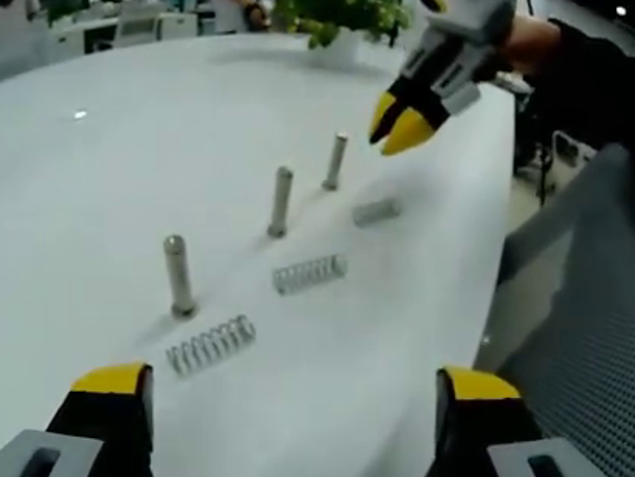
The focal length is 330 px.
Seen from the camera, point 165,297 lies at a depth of 20 cm.
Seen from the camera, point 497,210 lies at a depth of 37 cm.
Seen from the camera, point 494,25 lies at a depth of 19 cm.
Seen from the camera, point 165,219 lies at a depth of 25 cm.
